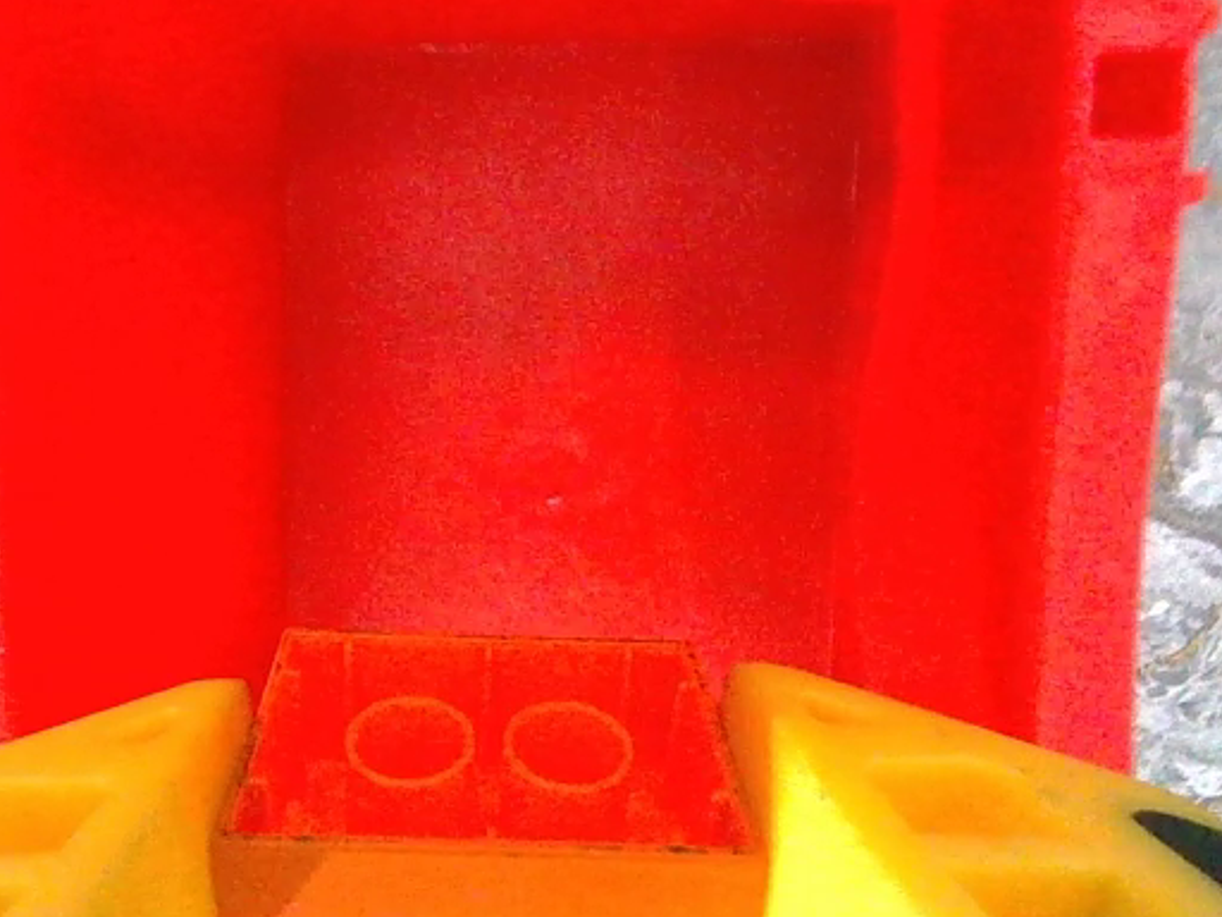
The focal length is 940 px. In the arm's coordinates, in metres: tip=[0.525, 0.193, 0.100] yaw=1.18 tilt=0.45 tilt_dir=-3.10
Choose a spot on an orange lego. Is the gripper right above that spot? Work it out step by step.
Orange lego: at (490, 751)
Where the gripper would land: (486, 721)
Offset right in the image ≈ 0.000 m
Offset up in the image ≈ -0.002 m
Image right, in the arm's axes = (cos(yaw), sin(yaw)) = (cos(1.18), sin(1.18)) = (0.381, 0.925)
Image up, in the arm's axes = (-sin(yaw), cos(yaw)) = (-0.925, 0.381)
Move = offset right × image right + offset up × image up = 0.000 × (0.381, 0.925) + (-0.002) × (-0.925, 0.381) = (0.002, -0.001) m
Goal = tip + move = (0.525, 0.193) + (0.002, -0.001) = (0.527, 0.192) m
Length of the move = √(0.002² + (-0.001)²) = 0.002 m
Lined up (within 0.02 m)? 0.002 < 0.02, so yes
